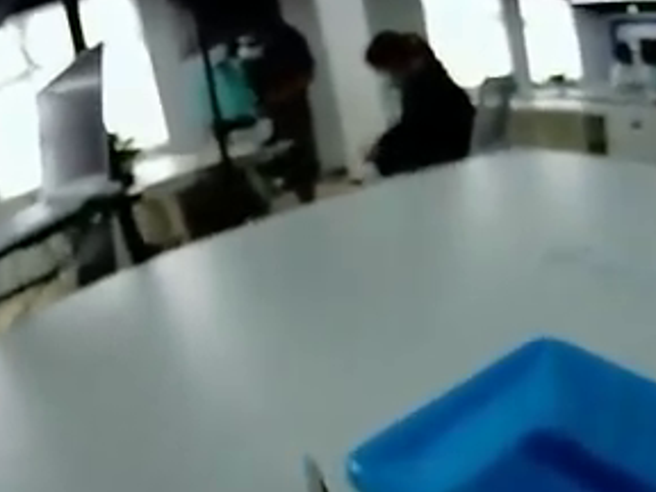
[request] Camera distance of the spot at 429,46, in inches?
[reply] ~67.3 inches
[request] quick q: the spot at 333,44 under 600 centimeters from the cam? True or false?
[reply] True
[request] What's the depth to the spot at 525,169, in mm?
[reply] ~869 millimeters
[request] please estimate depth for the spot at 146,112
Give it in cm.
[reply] ~386.4 centimeters
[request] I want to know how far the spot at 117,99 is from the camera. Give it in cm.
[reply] ~370.6 centimeters
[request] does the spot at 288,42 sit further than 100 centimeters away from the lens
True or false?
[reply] True
